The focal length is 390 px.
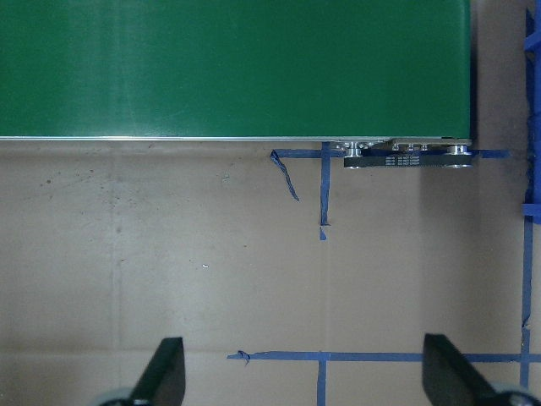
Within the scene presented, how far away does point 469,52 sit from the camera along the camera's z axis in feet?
1.29

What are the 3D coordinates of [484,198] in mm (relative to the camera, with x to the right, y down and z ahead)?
(249, -6, 460)

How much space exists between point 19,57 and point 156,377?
16.22 inches

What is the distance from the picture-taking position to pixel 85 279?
47.1cm

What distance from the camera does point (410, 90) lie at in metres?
0.39

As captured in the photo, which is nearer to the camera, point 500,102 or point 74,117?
point 74,117

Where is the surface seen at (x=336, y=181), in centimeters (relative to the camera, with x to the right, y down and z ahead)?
(7.6, -2.6, 46.3)

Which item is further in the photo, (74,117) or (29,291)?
(29,291)

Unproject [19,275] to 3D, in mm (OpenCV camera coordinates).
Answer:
(-304, 87, 472)

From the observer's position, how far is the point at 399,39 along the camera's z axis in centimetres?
39.1

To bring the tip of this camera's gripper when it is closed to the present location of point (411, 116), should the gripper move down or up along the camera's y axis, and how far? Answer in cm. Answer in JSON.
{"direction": "up", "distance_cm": 14.4}

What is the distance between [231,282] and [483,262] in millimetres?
298

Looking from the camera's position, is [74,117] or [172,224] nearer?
[74,117]

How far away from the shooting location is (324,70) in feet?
1.29

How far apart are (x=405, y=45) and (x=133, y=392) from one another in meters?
0.39

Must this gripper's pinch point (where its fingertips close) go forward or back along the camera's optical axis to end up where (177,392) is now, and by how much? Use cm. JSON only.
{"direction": "back", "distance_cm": 2.3}

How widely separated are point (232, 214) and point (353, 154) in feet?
0.51

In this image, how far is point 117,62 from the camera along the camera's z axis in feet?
1.30

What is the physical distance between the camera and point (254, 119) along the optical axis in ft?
1.29

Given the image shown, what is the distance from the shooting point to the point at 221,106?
395mm

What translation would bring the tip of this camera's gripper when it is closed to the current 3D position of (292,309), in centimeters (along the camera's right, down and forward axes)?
(1.2, 6.9, 30.7)

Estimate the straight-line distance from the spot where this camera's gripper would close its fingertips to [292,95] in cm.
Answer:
28.6

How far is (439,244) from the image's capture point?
462 mm

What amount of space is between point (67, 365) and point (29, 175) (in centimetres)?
23.4

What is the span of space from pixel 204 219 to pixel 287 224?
9.9 cm

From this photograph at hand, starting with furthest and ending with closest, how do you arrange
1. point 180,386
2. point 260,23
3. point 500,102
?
point 500,102 → point 260,23 → point 180,386

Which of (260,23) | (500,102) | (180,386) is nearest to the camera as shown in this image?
(180,386)
